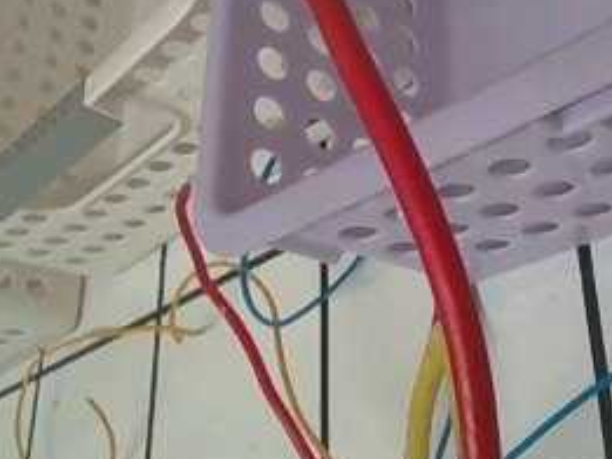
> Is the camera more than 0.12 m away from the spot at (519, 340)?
Yes
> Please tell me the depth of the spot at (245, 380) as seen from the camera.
0.324 m
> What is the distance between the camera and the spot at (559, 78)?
0.140 m
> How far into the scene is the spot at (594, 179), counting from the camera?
0.185 m
